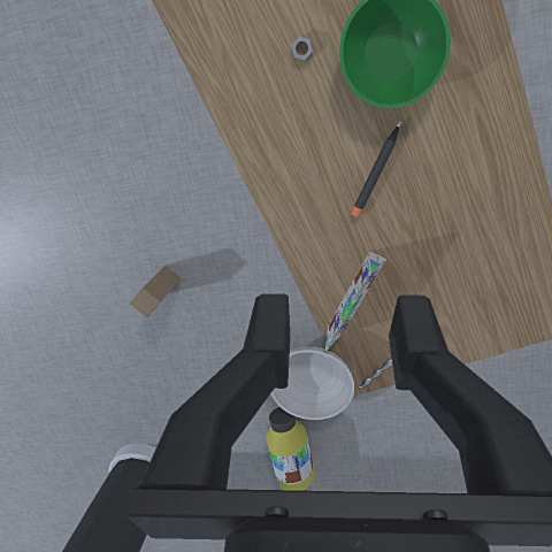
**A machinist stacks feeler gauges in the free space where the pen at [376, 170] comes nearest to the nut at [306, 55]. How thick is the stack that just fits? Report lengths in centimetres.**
9.5

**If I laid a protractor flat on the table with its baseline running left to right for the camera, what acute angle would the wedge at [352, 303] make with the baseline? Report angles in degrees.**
68

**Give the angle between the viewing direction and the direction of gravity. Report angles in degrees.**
26

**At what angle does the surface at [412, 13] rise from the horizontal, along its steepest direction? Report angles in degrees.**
52

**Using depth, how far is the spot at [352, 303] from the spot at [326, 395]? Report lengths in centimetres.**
15.1

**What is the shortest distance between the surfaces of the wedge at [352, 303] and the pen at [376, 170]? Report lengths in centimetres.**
3.9

